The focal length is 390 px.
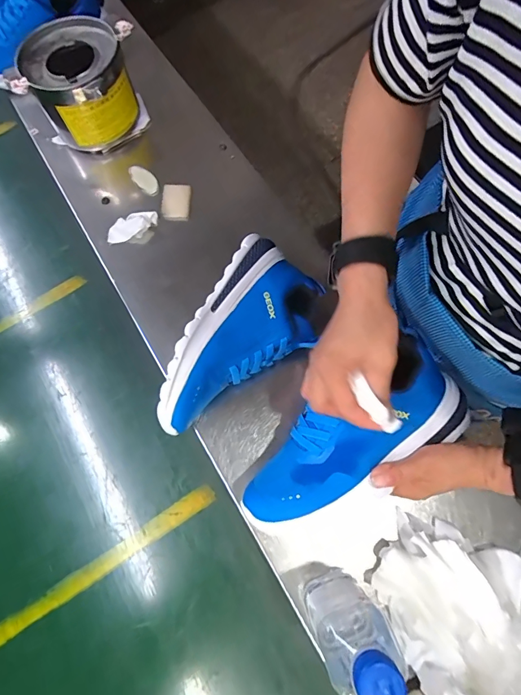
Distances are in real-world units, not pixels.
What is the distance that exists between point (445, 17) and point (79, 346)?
507 millimetres

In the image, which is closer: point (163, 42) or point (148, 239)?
point (148, 239)

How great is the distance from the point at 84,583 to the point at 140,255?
0.415 meters

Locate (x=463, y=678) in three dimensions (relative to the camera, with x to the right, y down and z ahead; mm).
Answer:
(184, 303, 388)

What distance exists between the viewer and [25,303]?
21.17 inches

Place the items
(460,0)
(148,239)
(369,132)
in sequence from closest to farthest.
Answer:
1. (460,0)
2. (369,132)
3. (148,239)

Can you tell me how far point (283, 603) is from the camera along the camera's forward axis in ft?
1.462

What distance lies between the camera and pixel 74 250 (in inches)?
22.50

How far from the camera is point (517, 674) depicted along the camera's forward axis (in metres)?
0.365

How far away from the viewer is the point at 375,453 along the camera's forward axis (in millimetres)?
379

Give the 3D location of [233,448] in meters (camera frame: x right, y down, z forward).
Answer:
(-0.033, 0.118, 0.465)

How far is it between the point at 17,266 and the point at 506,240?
602 millimetres

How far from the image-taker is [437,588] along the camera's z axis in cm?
42.7

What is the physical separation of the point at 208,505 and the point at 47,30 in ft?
2.218

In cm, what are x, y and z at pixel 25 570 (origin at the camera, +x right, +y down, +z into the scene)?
(-27.4, 25.7, 44.5)

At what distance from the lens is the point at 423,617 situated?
0.399 meters

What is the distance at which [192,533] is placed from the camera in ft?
1.523

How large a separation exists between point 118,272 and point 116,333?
0.285 feet

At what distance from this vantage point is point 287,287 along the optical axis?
0.445m

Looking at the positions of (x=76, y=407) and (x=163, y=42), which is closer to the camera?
(x=76, y=407)

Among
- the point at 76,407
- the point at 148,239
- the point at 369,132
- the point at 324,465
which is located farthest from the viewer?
the point at 148,239

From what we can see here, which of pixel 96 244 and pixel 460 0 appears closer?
pixel 460 0

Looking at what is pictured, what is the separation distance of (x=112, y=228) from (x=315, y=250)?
853 mm
